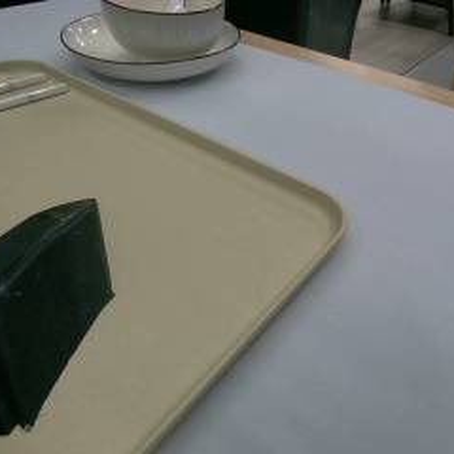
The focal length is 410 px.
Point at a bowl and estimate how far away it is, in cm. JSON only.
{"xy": [159, 33], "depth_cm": 36.8}
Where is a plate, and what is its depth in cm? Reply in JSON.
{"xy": [125, 63], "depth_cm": 36.9}
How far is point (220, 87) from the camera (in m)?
0.410
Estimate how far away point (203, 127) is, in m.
0.348
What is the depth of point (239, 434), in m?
0.166
